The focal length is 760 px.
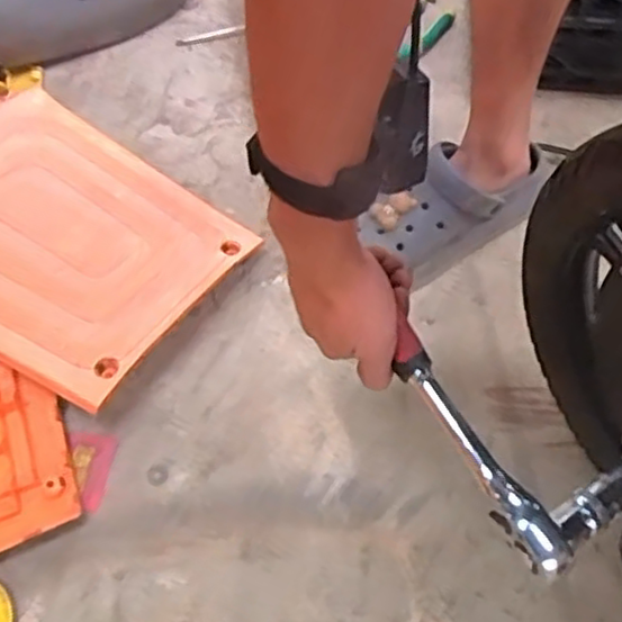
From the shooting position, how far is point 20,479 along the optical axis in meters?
0.669

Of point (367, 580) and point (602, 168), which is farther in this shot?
point (367, 580)

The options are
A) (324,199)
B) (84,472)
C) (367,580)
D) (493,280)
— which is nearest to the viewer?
(324,199)

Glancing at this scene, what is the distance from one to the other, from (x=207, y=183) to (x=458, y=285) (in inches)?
11.47

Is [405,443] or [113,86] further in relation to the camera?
[113,86]

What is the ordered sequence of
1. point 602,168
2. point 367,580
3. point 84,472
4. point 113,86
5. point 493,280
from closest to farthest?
point 602,168, point 367,580, point 84,472, point 493,280, point 113,86

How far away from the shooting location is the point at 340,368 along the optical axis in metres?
0.709

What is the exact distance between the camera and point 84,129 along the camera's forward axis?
82.9 centimetres

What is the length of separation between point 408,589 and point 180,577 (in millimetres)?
186

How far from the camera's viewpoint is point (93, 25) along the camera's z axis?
907 millimetres

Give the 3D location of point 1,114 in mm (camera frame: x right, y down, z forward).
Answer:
(-326, -210, 839)

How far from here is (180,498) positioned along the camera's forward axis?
2.190 feet

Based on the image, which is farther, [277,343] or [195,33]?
[195,33]

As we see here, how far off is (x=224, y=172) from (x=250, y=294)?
15.3 centimetres

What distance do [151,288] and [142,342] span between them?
6.0 centimetres

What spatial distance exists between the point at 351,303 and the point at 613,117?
1.843 ft

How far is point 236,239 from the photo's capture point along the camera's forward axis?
76.4 cm

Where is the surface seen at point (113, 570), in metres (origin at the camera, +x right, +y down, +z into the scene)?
(-0.159, 0.211, 0.643)

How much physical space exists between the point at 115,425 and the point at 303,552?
0.676 ft

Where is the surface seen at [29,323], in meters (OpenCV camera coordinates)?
(-0.245, 0.010, 0.699)

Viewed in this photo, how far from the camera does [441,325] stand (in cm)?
74.7

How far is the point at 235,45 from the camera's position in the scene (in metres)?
0.918

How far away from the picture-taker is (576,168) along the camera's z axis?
0.467 meters
